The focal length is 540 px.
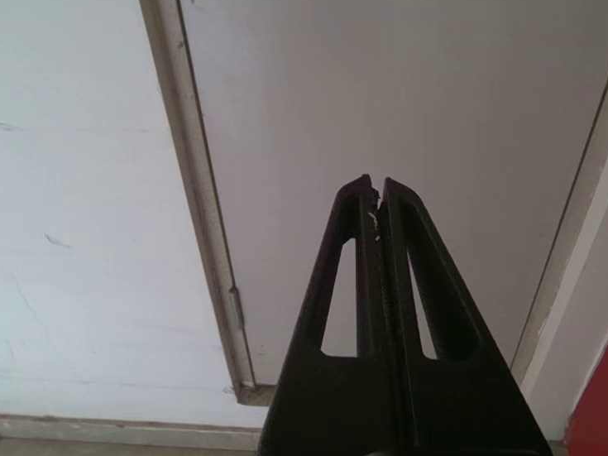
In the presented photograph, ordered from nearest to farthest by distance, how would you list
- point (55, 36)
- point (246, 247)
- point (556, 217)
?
point (55, 36) < point (556, 217) < point (246, 247)

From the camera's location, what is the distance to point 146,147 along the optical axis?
70.7cm

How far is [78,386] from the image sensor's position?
111.9 centimetres

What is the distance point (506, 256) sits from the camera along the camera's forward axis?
79.9 centimetres

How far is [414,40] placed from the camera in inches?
23.69

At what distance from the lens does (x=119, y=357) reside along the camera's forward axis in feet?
3.380

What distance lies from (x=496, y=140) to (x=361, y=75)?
0.194 meters

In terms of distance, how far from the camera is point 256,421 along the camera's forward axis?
112.3cm

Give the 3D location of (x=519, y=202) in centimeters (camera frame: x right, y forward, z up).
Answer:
(29.9, 73.2, 3.6)

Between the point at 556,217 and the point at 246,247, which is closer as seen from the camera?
the point at 556,217

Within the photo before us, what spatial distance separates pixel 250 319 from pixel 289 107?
435mm

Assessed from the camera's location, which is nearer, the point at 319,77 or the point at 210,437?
the point at 319,77

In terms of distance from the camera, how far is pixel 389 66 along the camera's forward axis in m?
0.626

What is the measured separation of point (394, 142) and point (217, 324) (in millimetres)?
456

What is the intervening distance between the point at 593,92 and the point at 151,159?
0.558m

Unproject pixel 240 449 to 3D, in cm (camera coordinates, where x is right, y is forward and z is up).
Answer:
(-14.1, 119.9, -49.0)

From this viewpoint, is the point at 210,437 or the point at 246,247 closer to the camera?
the point at 246,247

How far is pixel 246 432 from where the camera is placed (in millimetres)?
1165

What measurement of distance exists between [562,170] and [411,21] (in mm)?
289

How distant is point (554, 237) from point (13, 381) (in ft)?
3.518

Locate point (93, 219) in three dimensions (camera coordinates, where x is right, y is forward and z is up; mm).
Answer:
(-309, 801, 13)

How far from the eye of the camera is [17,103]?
0.684 metres

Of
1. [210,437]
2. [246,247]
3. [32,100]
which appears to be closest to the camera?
[32,100]
